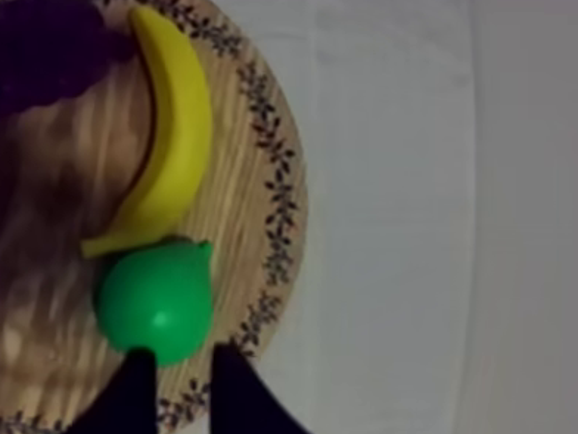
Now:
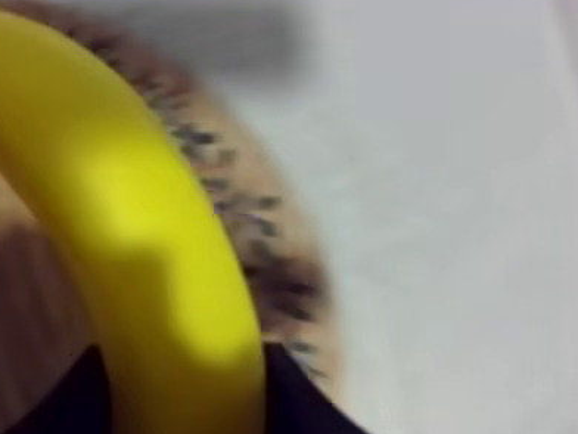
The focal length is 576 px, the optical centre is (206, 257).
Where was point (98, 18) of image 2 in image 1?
[243, 26]
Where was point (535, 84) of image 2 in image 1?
[451, 157]
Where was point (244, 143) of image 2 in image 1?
[291, 118]
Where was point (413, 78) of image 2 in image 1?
[382, 124]
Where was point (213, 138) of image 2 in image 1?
[278, 109]
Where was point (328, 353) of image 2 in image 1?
[297, 249]
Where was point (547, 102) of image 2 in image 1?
[456, 171]
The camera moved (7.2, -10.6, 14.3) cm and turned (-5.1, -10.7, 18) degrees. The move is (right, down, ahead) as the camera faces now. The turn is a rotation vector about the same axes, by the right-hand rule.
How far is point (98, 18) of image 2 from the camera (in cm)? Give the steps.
In image 1: (243, 26)
Lens distortion: too large to triangulate
Estimated depth: about 18.7 cm
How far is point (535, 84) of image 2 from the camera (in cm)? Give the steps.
In image 1: (451, 157)
Lens distortion: too large to triangulate
Estimated depth: about 25.7 cm
